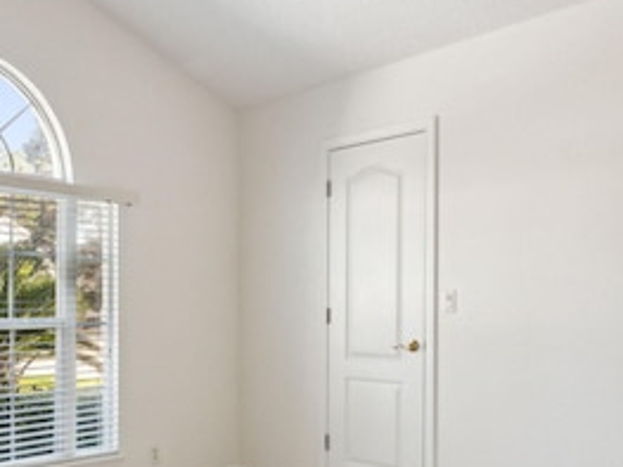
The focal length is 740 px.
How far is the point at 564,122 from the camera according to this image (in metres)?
3.67

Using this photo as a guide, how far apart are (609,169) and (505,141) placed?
1.68 feet

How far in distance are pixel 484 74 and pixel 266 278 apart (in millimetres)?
1764

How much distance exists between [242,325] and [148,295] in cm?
83

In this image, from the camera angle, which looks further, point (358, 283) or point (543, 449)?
point (358, 283)

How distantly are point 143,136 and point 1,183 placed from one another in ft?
3.41

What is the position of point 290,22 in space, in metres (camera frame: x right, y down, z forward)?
(-0.14, -1.10, 4.11)

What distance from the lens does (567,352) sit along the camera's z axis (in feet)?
11.6

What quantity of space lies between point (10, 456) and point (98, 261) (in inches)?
46.1

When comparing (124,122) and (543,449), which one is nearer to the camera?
(543,449)

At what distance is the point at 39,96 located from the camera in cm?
390

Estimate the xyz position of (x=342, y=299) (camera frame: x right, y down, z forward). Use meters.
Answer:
(0.16, 0.40, 4.41)

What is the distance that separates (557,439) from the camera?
3.53 m

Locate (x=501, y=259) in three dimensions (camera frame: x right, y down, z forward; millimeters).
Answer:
(888, 144, 3799)

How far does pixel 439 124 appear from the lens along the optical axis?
4.09 m

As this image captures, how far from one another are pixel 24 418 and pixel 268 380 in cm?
164

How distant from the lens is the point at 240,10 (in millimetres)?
4073

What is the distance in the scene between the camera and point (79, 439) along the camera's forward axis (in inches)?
153

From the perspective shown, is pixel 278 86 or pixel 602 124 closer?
pixel 602 124

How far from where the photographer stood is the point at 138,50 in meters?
4.43

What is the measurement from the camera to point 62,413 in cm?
380
